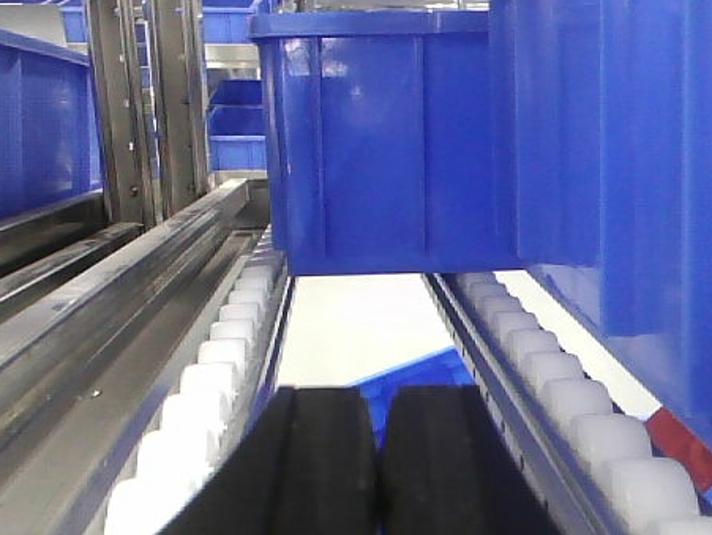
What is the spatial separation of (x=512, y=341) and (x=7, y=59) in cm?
53.4

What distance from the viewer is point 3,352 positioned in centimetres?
37.0

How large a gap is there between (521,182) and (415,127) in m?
0.113

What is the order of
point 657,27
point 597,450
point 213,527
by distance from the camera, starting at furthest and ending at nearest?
1. point 597,450
2. point 657,27
3. point 213,527

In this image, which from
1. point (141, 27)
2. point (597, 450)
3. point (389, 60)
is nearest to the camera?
point (597, 450)

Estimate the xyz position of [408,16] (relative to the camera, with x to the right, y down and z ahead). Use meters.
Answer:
(0.035, -0.168, 0.509)

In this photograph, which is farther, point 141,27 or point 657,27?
point 141,27

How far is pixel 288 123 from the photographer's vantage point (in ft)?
1.724

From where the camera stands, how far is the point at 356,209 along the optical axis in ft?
1.806

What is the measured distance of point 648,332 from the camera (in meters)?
0.258

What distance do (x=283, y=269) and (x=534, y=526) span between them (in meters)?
0.496

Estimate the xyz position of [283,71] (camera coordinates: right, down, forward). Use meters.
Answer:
(-0.049, -0.132, 0.517)

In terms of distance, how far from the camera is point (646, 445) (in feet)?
0.990

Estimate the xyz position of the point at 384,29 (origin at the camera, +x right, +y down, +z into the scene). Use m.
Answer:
(0.019, -0.160, 0.511)

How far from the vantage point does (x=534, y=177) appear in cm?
41.5

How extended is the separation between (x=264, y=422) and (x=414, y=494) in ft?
0.081

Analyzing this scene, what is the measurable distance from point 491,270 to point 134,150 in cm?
49.6

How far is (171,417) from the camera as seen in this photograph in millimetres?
341

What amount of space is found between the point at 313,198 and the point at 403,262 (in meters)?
0.080

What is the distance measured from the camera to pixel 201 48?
89.2 cm

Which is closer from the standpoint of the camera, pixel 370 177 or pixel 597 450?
pixel 597 450

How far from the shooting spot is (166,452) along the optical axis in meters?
0.314
